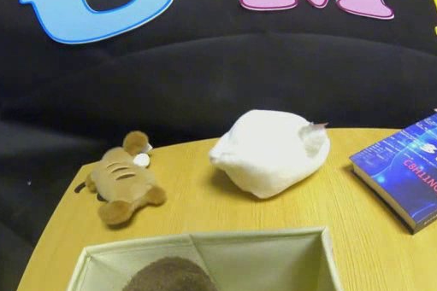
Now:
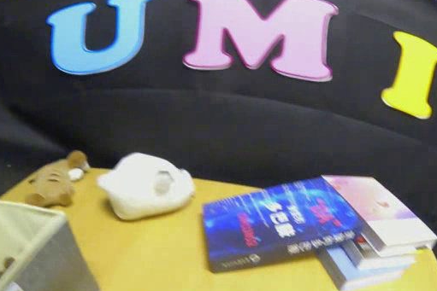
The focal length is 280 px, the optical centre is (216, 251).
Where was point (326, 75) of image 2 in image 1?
[389, 14]
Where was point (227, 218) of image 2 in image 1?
[396, 169]
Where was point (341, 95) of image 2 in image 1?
[407, 31]
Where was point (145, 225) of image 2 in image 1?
[293, 198]
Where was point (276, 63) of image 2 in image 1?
[342, 3]
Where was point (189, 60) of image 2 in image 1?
[247, 1]
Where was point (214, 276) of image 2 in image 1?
[413, 238]
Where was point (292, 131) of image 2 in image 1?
[375, 67]
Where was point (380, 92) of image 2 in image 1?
[434, 29]
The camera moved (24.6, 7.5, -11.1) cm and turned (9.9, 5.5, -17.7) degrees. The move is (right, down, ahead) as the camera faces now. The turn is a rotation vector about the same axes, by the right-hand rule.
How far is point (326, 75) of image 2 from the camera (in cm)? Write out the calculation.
Same point in image 1: (389, 14)
Lens distortion: too large to triangulate
Depth by eye ≈ 50.9 cm
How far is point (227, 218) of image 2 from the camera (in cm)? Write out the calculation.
Same point in image 1: (396, 169)
Lens distortion: too large to triangulate
Depth by eye ≈ 50.5 cm
